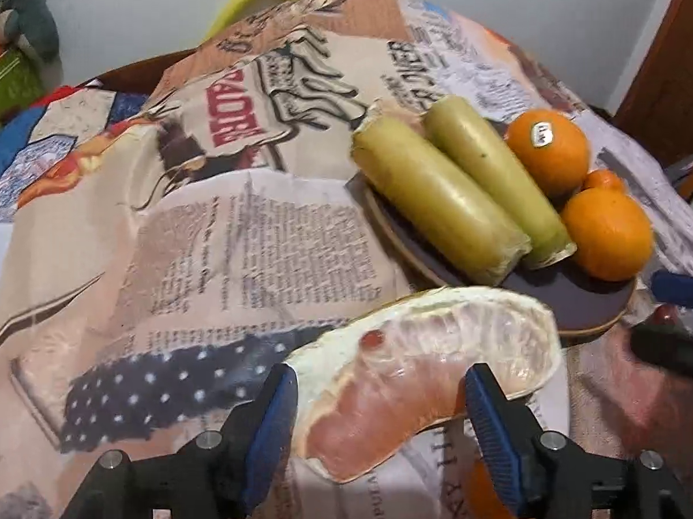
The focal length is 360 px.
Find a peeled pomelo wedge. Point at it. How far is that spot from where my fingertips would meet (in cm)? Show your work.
Where the fingertips would meet: at (382, 373), depth ≈ 13.1 cm
Peeled pomelo wedge: at (380, 379), depth ≈ 12.1 cm
Ahead = object depth - fingertip depth = 12.1 - 13.1 = -1.0 cm
Right of the fingertips ≈ -0.1 cm
Down from the fingertips ≈ -0.1 cm
Straight-line distance = √(ahead² + right² + down²) = √((-1.0)² + (-0.1)² + (-0.1)²) = 1.0 cm
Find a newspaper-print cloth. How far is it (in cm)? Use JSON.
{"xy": [197, 241], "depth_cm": 15.7}
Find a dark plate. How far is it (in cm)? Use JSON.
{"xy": [585, 306], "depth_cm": 18.0}
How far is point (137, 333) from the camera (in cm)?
12.7
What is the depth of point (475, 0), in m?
1.16
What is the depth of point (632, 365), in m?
0.16
